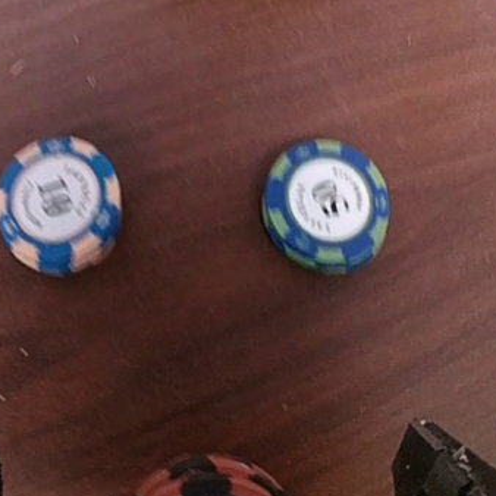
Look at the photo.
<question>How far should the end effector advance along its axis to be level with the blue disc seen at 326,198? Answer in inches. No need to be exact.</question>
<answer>about 3in</answer>
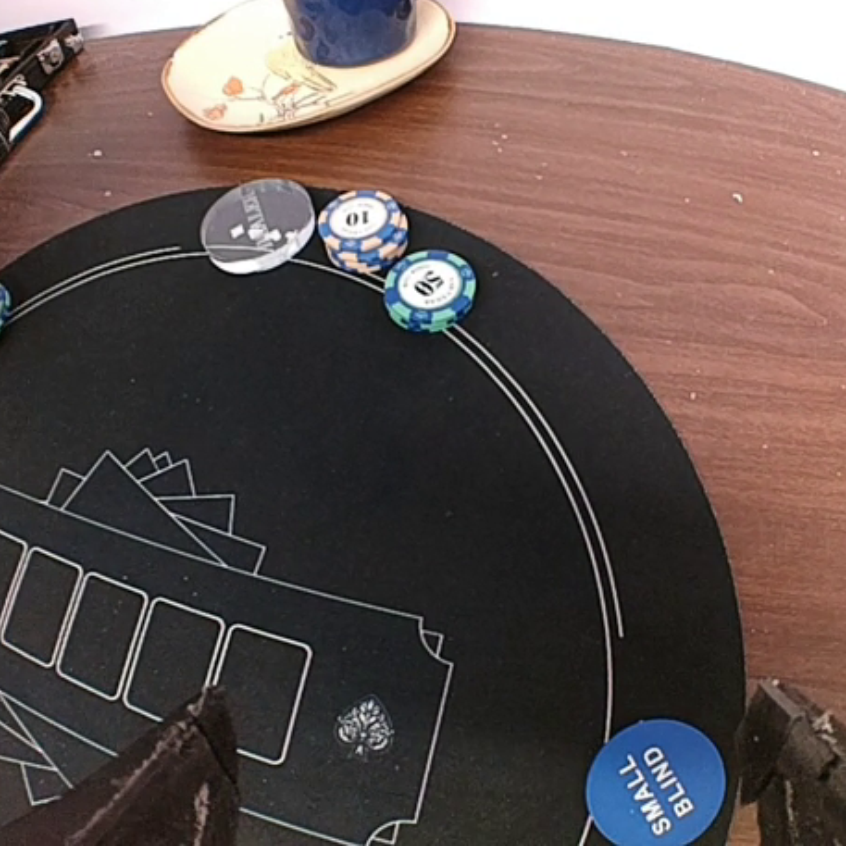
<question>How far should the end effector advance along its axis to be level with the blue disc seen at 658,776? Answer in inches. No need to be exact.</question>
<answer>about 2in</answer>
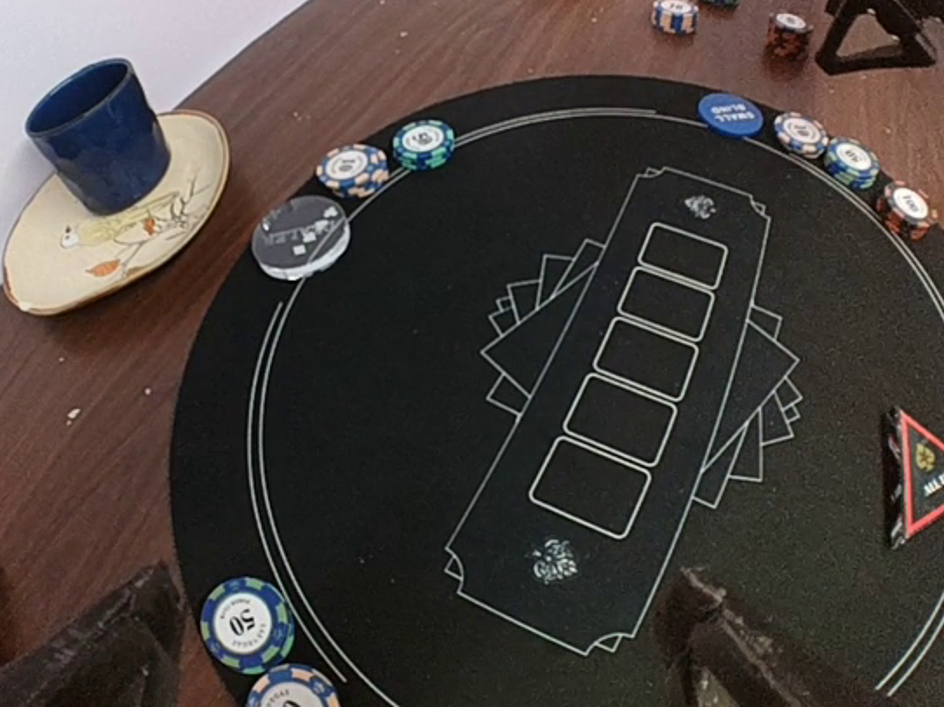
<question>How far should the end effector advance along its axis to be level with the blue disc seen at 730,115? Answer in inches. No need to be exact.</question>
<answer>about 12in</answer>
